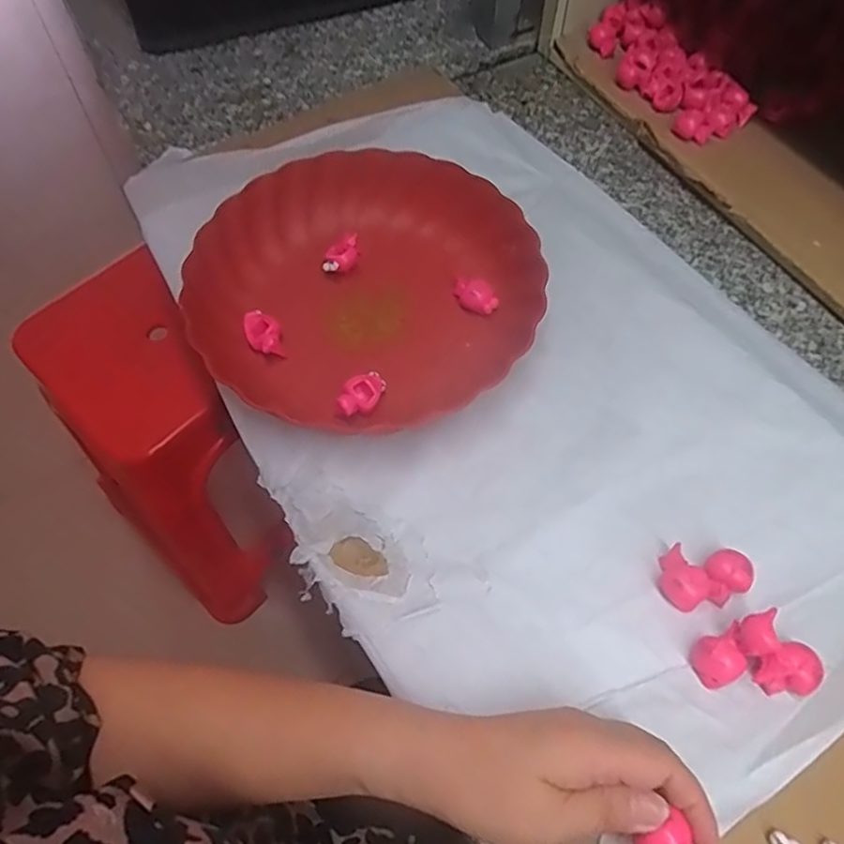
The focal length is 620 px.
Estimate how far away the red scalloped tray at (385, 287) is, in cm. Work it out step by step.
Edges: (177, 299), (547, 299)
Actual span ≈ 26.7 cm
Span in pixels = 547 - 177 = 370 px
Distance = focal length * actual span / span in pixels = 620 * 26.7 / 370 = 44.7 cm
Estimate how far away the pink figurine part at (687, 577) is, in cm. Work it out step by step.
Edges: (660, 557), (702, 602)
Actual span ≈ 3.5 cm
Span in pixels = sqrt((702 - 660)^2 + (602 - 557)^2) = 62 px
Distance = focal length * actual span / span in pixels = 620 * 3.5 / 62 = 35.0 cm
